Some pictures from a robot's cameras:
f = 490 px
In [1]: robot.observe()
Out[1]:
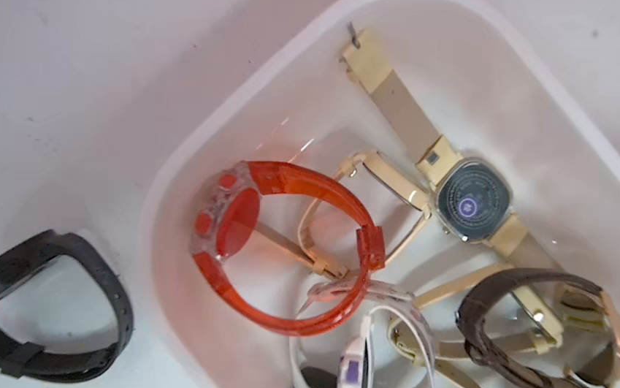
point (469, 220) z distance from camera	22.6 cm
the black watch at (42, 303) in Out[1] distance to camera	24.8 cm
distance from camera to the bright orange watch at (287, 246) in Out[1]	23.2 cm
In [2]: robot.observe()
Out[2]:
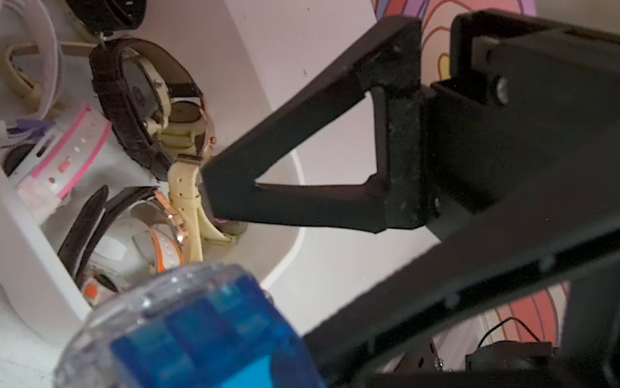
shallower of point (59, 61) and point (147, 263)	point (59, 61)
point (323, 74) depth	15.9 cm
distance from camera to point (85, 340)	7.6 cm
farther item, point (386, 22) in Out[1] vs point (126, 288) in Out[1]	point (126, 288) in Out[1]
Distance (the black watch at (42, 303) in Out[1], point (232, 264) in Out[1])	9.6 cm
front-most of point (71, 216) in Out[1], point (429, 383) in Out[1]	point (429, 383) in Out[1]
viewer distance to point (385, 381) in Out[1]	22.5 cm
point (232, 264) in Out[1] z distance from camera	24.2 cm
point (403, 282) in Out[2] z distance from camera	8.7 cm
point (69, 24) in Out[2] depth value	27.9 cm
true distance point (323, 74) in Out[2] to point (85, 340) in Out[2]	10.8 cm
